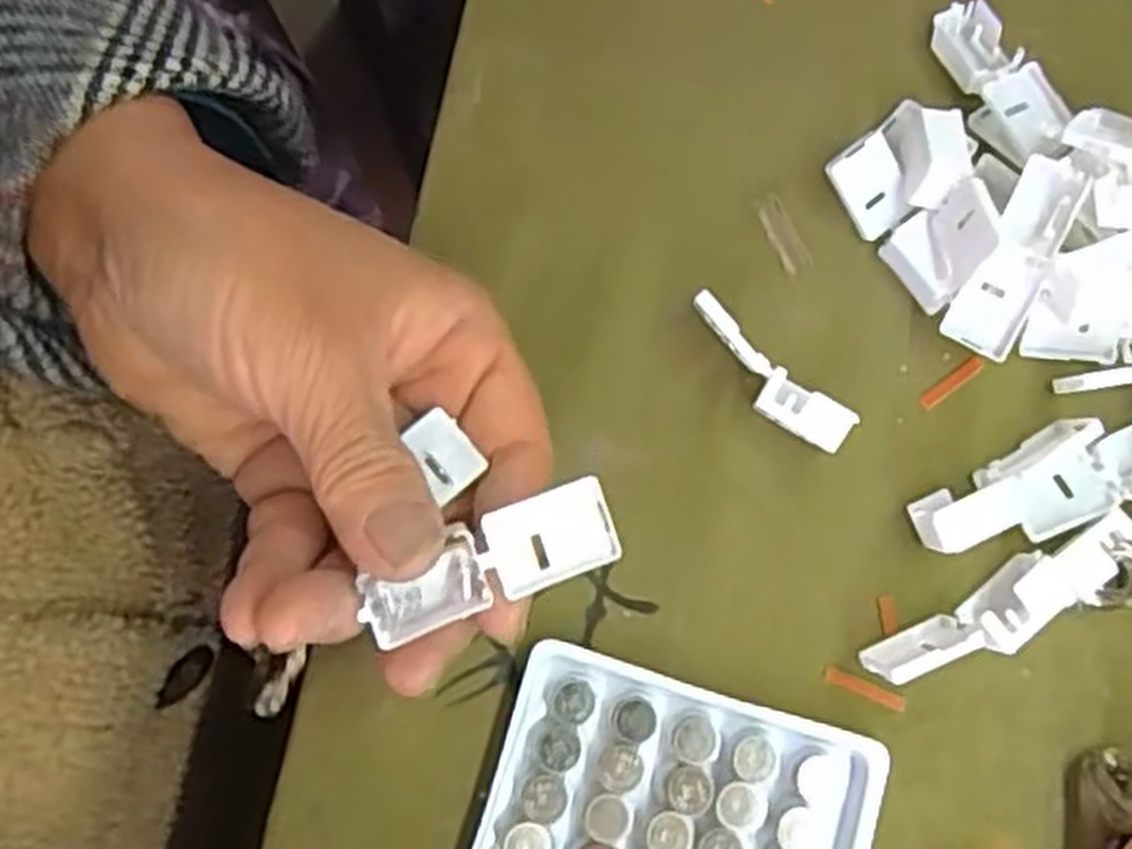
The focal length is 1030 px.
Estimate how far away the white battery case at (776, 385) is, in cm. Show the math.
Edges: (692, 302), (850, 434)
Physical size ≈ 5.6 cm
Size in pixels = √((850 − 692)² + (434 − 302)²) = 206 px
Distance = focal length × physical size ÷ size in pixels = 1030 × 5.6 ÷ 206 = 28.0 cm
